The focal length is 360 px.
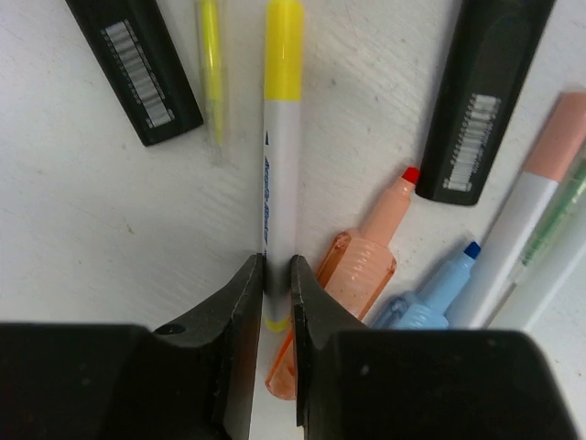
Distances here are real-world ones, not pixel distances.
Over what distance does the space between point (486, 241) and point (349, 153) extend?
0.067 meters

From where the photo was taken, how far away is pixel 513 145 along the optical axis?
0.134 meters

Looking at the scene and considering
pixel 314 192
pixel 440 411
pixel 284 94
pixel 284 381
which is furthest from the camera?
pixel 284 381

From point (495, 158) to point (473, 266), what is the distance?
0.045 metres

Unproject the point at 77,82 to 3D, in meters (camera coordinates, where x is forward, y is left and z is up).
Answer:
(0.130, 0.079, 0.052)

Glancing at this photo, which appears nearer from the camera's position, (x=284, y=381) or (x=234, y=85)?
(x=234, y=85)

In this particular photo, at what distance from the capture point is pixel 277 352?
0.164 m

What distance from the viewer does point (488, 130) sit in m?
0.120

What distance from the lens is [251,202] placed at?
14.3cm

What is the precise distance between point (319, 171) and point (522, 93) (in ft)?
0.257

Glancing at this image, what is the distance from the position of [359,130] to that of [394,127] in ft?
0.042

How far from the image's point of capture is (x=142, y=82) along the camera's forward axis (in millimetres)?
117

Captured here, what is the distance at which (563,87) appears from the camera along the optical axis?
5.00 inches

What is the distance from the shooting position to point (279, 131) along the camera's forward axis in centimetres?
12.4

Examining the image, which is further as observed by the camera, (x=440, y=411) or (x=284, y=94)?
(x=284, y=94)

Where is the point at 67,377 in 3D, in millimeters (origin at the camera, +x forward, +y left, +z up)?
(31, 20, -13)

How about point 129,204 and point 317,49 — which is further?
point 129,204

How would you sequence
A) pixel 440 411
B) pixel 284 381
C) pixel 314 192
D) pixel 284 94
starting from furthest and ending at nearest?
pixel 284 381
pixel 314 192
pixel 284 94
pixel 440 411

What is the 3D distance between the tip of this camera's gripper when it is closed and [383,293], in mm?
47

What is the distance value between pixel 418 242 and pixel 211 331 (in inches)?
4.00

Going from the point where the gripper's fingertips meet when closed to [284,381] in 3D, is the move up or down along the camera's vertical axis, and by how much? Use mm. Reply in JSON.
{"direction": "down", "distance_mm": 54}

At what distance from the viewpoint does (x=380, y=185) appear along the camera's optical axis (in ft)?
0.458

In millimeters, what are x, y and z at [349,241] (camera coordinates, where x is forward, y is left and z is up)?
(138, -22, -6)

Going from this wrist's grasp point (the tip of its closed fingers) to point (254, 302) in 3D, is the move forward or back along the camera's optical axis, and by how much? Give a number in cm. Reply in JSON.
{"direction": "back", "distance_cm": 4.3}

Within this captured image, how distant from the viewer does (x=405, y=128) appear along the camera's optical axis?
13.3 cm

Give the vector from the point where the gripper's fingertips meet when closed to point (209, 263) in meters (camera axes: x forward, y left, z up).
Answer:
(0.003, 0.029, 0.000)

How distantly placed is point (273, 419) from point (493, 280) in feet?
0.407
